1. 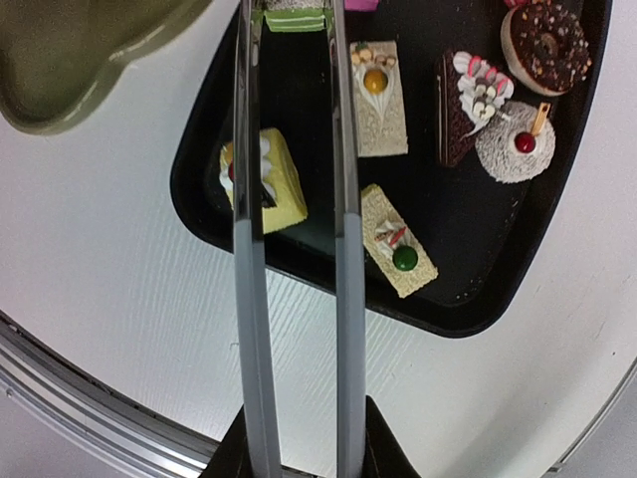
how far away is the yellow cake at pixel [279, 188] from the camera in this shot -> 6.8 inches
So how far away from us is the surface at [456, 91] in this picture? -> 6.8 inches
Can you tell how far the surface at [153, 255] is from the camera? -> 9.4 inches
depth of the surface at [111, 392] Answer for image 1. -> 10.8 inches
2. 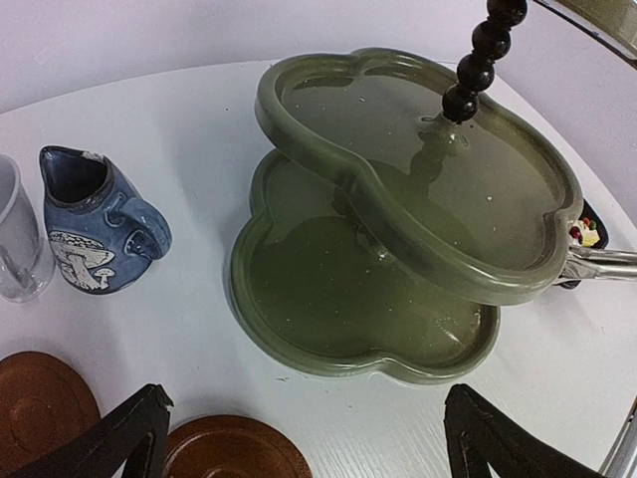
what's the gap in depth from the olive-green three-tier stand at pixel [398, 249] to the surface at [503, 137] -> 4.1 inches
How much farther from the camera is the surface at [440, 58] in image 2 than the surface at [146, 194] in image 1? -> 18.0 inches
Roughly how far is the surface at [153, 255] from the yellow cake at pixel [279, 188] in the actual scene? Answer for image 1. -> 4.9 inches
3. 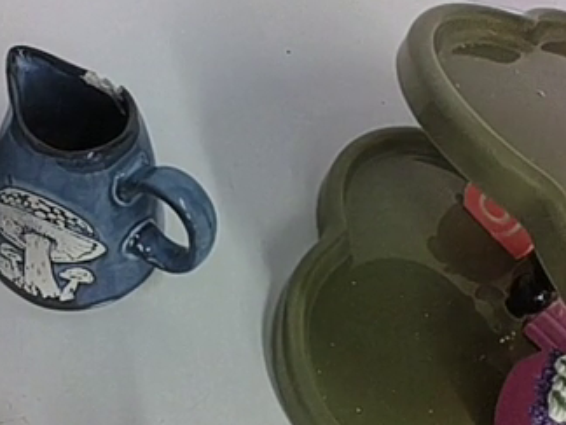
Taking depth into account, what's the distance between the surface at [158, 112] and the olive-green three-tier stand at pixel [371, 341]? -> 7.4 inches
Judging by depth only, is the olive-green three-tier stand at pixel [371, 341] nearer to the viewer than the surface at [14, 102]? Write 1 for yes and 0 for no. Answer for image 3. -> 0
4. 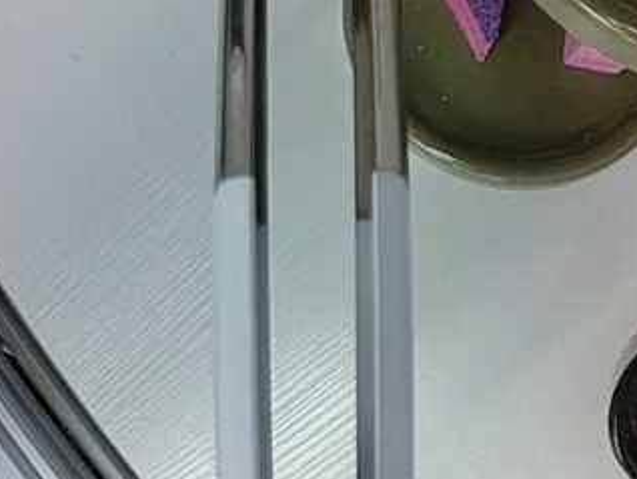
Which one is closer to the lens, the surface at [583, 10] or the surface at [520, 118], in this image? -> the surface at [583, 10]
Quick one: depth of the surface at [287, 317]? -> 12.8 inches
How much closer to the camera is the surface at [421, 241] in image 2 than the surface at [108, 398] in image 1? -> 5.7 inches
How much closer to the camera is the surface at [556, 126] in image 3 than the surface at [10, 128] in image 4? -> 4.7 inches
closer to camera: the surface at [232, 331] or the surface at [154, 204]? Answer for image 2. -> the surface at [232, 331]
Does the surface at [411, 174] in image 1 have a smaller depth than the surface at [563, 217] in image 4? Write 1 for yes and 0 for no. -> 1
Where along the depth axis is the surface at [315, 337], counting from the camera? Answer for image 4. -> 12.8 inches
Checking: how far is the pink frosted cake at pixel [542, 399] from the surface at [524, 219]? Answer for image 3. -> 4.8 inches
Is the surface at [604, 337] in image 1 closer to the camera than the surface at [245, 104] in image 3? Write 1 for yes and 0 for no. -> 1
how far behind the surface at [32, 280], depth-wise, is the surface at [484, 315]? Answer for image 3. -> 2.9 inches
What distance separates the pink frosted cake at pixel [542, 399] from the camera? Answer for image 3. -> 10.1 inches
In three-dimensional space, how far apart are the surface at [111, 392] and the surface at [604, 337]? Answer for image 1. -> 18.9 inches
